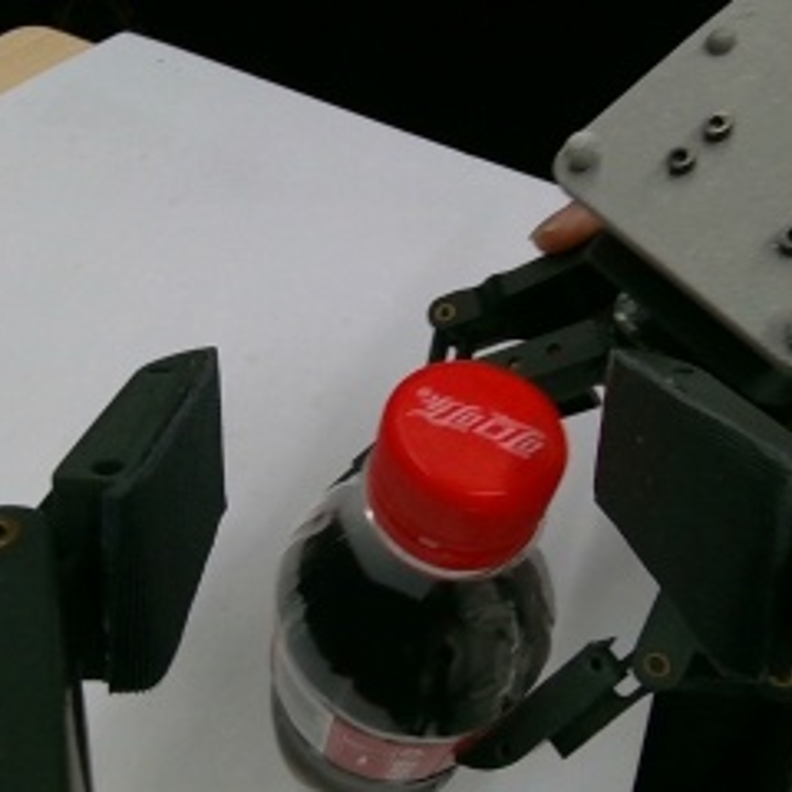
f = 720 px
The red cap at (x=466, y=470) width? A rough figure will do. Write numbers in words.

twenty-eight millimetres

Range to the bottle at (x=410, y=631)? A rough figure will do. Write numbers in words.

one hundred thirty-one millimetres

